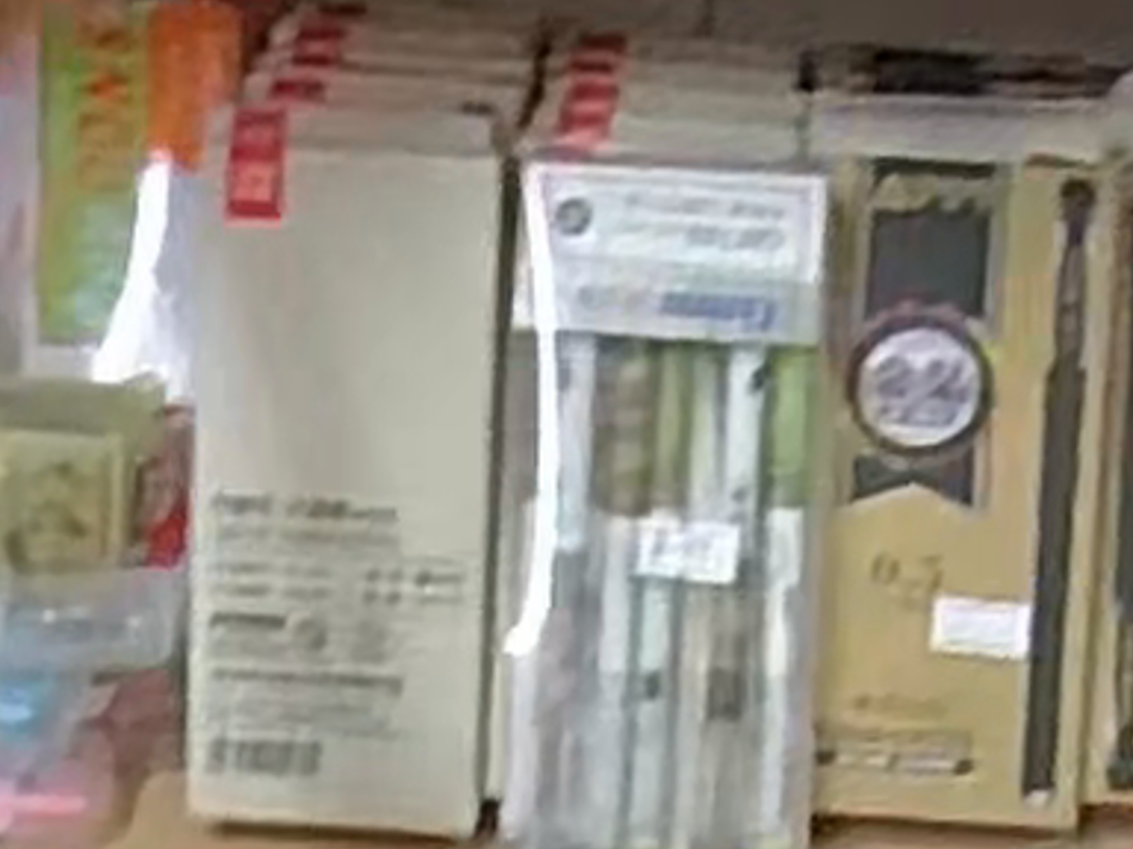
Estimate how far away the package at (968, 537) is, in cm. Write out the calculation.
Opposite edges: (977, 163), (952, 828)
True span ≈ 14.9 cm
Apparent span = √((977 - 952)² + (828 - 163)²) = 665 px
Focal length ≈ 2250 px
Distance from the camera = focal length · true span / apparent span = 2250 · 14.9 / 665 = 50.4 cm
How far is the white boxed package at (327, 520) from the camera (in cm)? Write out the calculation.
Opposite edges: (350, 118), (327, 835)
True span ≈ 15.8 cm
Apparent span = √((350 - 327)² + (835 - 118)²) = 717 px
Distance from the camera = focal length · true span / apparent span = 2250 · 15.8 / 717 = 49.6 cm
